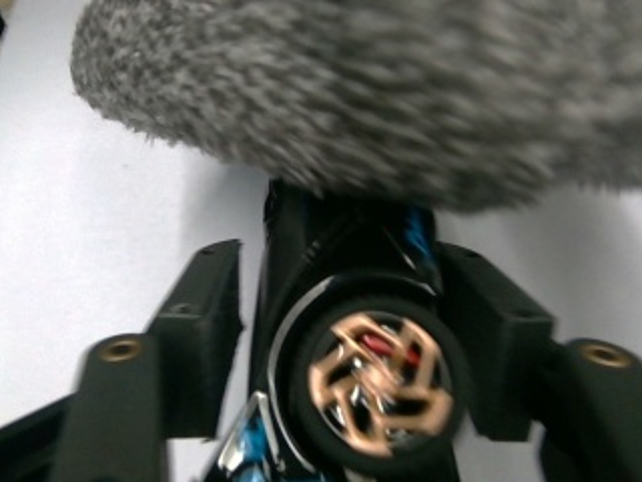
Prompt: What is the true 3D distance from the point at [1, 189] to the point at [482, 460]?
Response: 7 inches

Prompt: how far between the point at [93, 304] and the point at [410, 342]
Response: 4 inches

Prompt: Is the gap between the camera and the point at [93, 304] smaller than 7 inches? Answer yes or no.
Response: yes

Prompt: What depth would a depth sensor at the camera report for the point at [528, 458]?
Response: 4 inches

